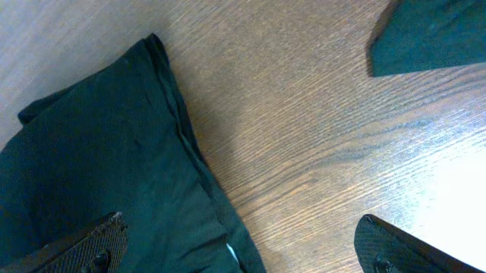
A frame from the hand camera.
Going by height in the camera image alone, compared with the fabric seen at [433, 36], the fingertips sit lower.
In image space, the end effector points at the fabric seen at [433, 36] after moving up.
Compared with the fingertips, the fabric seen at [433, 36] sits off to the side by 143 millimetres to the right.
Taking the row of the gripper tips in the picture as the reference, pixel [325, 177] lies above it.
